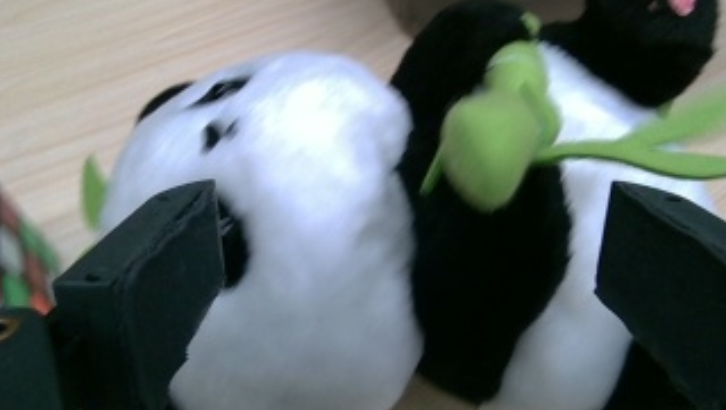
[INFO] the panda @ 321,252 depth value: 12.2cm
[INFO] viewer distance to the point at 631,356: 13.2cm
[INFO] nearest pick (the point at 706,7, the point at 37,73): The point at 706,7
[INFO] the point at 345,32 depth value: 32.6cm
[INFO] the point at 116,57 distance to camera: 30.1cm
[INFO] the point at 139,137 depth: 14.9cm
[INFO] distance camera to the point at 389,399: 13.9cm
